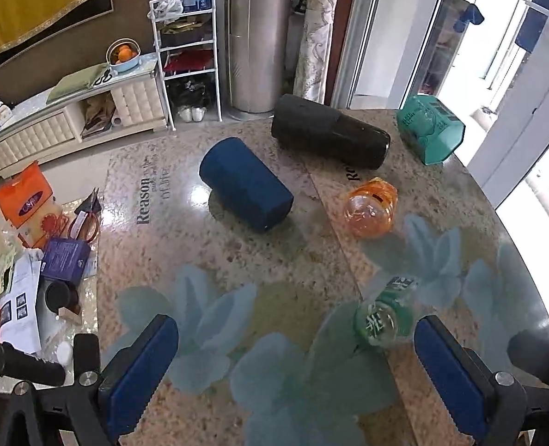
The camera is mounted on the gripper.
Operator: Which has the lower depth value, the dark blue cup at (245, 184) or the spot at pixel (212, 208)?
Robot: dark blue cup at (245, 184)
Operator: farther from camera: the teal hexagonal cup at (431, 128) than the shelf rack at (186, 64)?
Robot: No
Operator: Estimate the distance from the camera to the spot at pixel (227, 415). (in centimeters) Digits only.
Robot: 23.9
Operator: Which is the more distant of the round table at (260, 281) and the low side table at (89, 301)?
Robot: low side table
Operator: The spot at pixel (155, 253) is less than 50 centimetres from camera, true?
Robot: Yes
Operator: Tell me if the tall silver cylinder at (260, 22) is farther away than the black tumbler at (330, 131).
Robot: Yes
